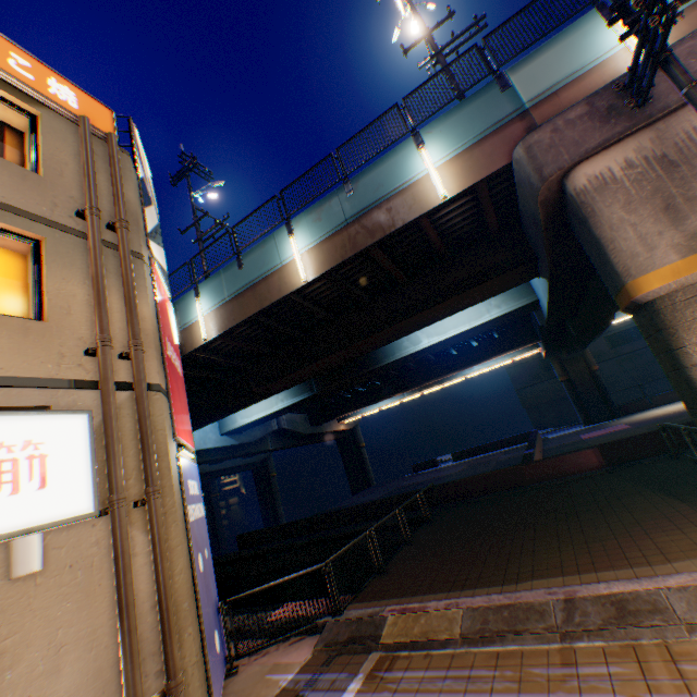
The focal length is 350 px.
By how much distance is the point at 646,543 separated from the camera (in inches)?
277

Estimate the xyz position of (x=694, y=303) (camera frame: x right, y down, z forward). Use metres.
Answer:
(6.42, -0.84, 6.47)

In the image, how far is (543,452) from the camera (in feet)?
78.7

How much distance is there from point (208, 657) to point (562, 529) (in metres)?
8.64

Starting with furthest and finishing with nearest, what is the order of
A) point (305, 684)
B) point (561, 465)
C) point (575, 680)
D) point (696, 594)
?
1. point (561, 465)
2. point (305, 684)
3. point (696, 594)
4. point (575, 680)

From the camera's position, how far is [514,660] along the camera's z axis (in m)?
5.19

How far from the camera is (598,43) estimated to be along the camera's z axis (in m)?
8.44

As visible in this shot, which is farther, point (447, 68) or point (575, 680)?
point (447, 68)

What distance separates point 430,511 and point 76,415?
15.6m

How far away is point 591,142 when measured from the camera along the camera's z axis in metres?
7.51

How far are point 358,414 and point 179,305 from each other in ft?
86.7

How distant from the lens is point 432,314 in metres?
13.9

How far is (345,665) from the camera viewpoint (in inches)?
252

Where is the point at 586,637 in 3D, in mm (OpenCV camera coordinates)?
(3539, 4301, 5184)

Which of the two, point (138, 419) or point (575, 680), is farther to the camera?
point (138, 419)

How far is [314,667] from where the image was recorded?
22.0 feet

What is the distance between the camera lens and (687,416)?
2042 centimetres

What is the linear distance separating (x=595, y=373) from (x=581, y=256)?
27.8 m

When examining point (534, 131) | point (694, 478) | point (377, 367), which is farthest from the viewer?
point (377, 367)

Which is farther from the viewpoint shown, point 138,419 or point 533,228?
point 533,228

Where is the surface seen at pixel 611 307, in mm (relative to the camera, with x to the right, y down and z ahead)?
(11851, -1840, 15703)

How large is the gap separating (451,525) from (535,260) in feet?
32.6

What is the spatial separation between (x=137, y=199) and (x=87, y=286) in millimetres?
3185
